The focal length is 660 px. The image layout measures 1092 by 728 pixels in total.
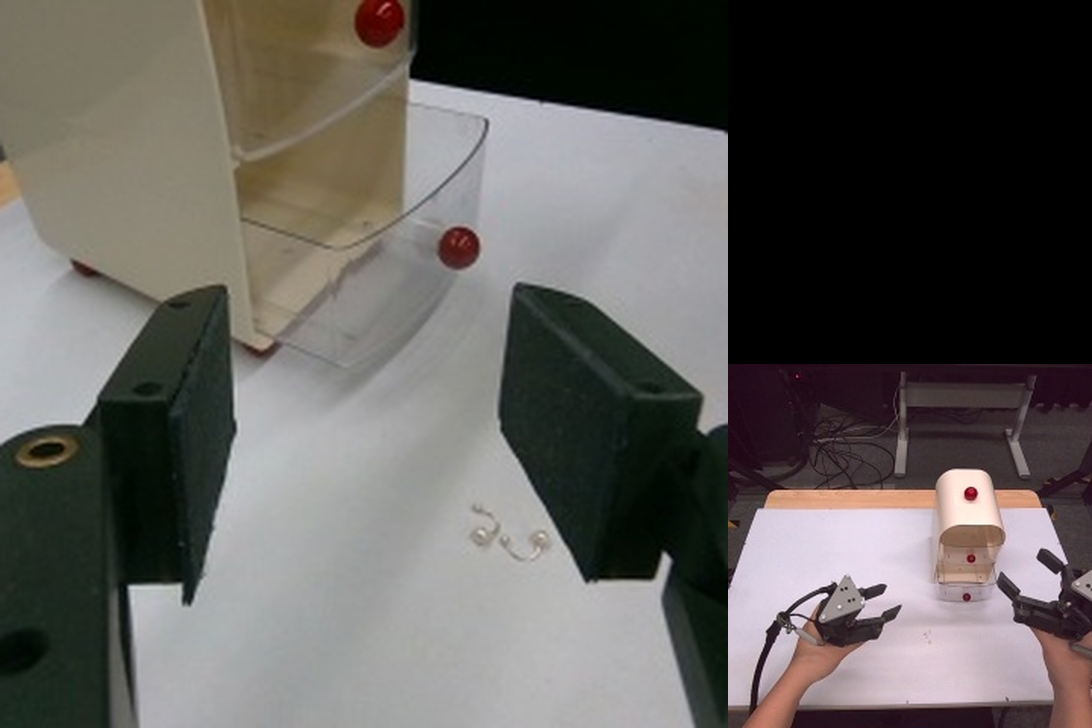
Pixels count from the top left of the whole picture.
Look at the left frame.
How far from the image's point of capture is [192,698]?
19.7 centimetres

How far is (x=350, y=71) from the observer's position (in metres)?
0.27

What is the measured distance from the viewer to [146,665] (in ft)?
0.67

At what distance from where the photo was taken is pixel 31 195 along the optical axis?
315 millimetres

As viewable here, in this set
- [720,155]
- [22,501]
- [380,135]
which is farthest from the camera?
[720,155]

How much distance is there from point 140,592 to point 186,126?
0.532 ft

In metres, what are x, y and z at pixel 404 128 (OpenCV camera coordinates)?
(0.019, -0.113, 0.317)

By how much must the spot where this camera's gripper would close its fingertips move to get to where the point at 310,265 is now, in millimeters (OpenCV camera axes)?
(-22, -37, 122)

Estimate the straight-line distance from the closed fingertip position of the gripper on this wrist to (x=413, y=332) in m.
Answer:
0.21

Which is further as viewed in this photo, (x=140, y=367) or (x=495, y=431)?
(x=495, y=431)

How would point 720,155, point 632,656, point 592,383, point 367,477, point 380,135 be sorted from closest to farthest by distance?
point 592,383
point 632,656
point 367,477
point 380,135
point 720,155

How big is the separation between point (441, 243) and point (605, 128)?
0.27 meters

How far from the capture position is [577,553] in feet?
0.30

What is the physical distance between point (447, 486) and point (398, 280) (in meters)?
0.08

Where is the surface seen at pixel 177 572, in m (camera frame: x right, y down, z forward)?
(-0.024, 0.026, 0.083)

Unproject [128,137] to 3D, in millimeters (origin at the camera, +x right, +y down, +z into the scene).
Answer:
(-90, -86, 246)

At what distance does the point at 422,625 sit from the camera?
0.21m

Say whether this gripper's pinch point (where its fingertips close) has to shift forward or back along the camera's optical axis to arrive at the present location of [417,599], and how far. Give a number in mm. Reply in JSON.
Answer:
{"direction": "forward", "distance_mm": 108}

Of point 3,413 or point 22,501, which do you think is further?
point 3,413

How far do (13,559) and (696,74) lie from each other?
0.68m

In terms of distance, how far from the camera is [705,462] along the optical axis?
0.08 metres

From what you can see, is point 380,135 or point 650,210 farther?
point 650,210

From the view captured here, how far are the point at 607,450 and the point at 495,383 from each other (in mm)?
210

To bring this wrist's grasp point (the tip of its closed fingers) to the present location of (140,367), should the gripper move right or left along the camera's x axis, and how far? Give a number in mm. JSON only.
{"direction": "left", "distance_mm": 32}

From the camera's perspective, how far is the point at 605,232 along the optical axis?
14.73 inches

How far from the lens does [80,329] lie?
1.059 ft
